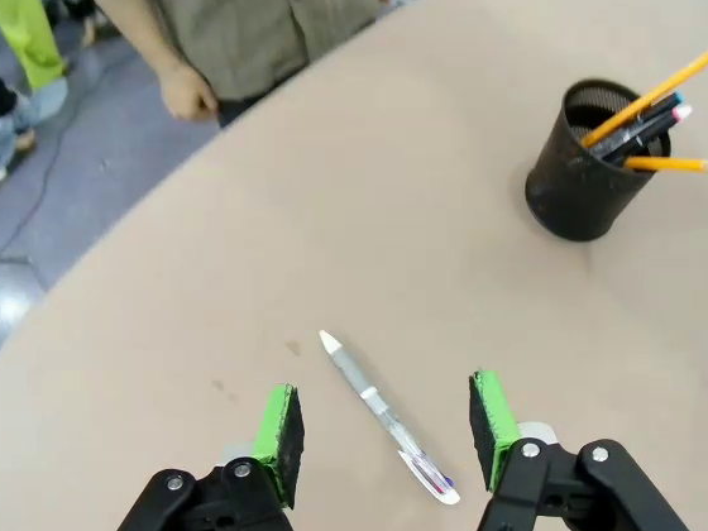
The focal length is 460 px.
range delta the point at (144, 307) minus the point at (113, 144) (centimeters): -121.1
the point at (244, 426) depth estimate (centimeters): 28.7
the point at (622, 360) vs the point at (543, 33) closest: point at (622, 360)
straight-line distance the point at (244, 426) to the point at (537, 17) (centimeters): 49.5
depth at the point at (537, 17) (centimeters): 43.1
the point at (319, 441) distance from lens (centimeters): 28.1
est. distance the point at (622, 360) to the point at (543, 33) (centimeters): 34.4
